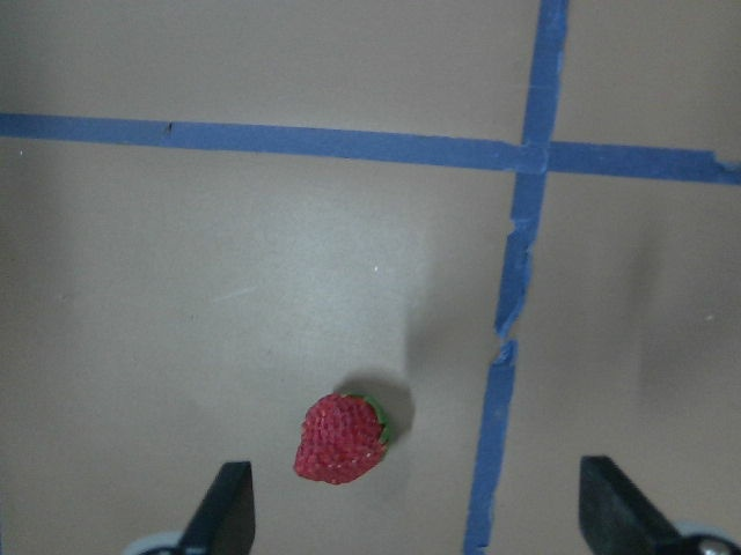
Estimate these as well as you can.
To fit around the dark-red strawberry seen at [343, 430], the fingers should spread 3.1 cm.
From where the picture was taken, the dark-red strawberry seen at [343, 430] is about 18.6 cm away.
